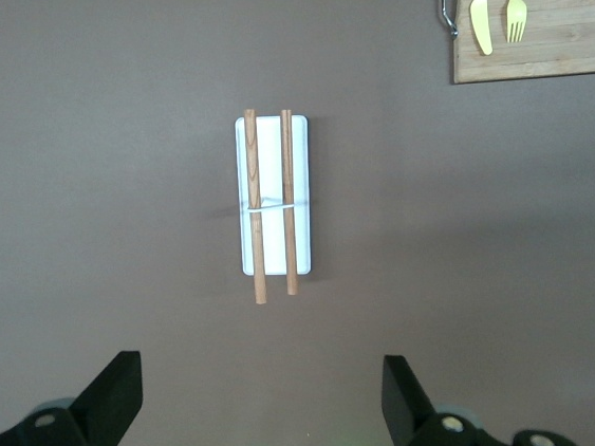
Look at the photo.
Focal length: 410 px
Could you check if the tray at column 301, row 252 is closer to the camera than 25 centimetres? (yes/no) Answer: No
